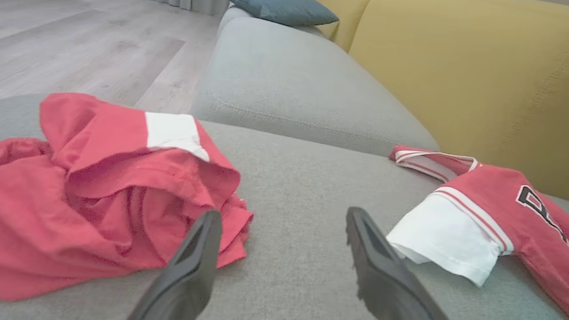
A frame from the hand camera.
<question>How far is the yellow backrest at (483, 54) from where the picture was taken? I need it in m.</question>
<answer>0.735 metres.</answer>
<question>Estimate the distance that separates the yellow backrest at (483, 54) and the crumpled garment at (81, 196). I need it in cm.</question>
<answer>83.3 centimetres.</answer>
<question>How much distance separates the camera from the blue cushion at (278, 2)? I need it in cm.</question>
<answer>160.3 centimetres.</answer>
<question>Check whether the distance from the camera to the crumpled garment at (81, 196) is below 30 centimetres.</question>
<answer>Yes.</answer>
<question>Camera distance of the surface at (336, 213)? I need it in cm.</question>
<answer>30.3 centimetres.</answer>
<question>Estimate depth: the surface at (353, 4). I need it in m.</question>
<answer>1.649 metres.</answer>
